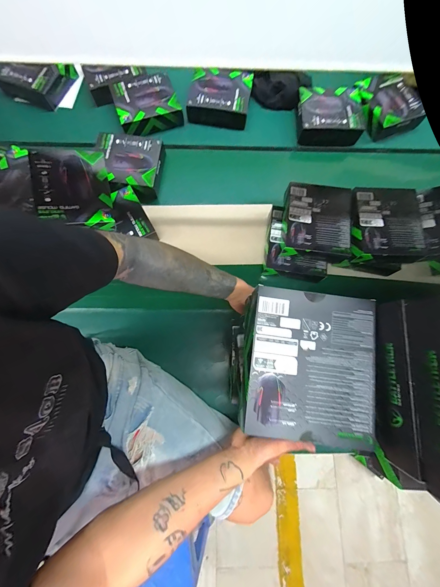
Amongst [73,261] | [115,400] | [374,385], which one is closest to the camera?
[73,261]

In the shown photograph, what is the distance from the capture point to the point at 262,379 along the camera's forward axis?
30.1 cm

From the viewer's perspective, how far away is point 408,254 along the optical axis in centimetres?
56.4

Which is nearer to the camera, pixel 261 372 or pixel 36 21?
pixel 36 21

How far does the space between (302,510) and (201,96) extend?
1729 millimetres

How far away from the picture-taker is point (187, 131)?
732 mm

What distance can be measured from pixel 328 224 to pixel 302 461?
120.9 cm

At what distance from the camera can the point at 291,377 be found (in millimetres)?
300

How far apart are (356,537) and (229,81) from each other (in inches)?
74.14

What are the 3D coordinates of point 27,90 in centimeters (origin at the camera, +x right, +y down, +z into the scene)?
(-56.4, -59.3, 70.4)

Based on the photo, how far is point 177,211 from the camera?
68.0 cm

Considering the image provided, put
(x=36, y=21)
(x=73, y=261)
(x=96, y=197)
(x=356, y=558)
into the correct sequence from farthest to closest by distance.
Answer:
(x=356, y=558) > (x=96, y=197) > (x=73, y=261) > (x=36, y=21)

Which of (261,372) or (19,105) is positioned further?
(19,105)

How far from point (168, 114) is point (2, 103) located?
513mm

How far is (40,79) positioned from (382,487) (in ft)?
6.66

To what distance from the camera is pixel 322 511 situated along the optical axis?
1.11m

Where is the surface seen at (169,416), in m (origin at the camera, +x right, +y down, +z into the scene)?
(-0.094, 0.231, 0.452)

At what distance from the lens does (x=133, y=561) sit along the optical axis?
28.9 cm

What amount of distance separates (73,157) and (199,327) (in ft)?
1.64

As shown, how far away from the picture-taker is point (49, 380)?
0.22 meters

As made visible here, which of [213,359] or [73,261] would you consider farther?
[213,359]

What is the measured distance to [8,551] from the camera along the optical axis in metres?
0.21

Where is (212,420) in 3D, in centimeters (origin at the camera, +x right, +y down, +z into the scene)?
(-1.7, 27.3, 51.5)
